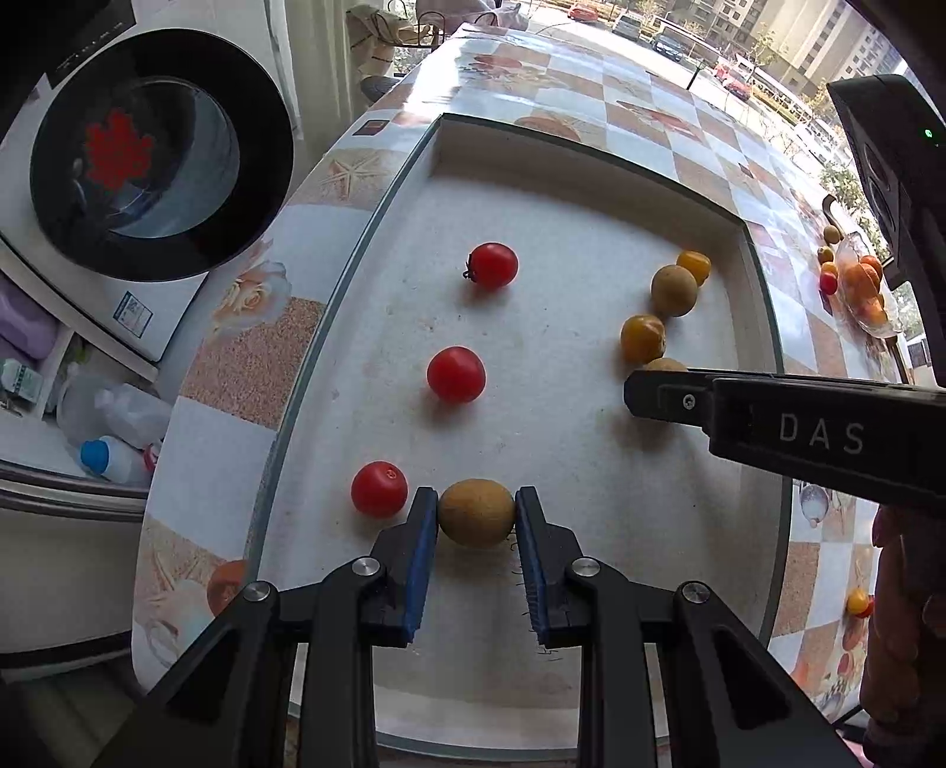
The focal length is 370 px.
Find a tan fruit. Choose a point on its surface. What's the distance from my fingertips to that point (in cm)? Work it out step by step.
Where the fingertips would meet: at (476, 498), depth ≈ 13.1 cm
Tan fruit: at (476, 513), depth ≈ 10.9 cm
Forward = object depth − fingertip depth = 10.9 − 13.1 = -2.2 cm
Right of the fingertips ≈ 0.0 cm
Down from the fingertips ≈ -0.1 cm
Distance = √(forward² + right² + down²) = √((-2.2)² + 0.0² + (-0.1)²) = 2.2 cm
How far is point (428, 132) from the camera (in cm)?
15.7
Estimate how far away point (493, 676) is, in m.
0.115
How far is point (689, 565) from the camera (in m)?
0.136
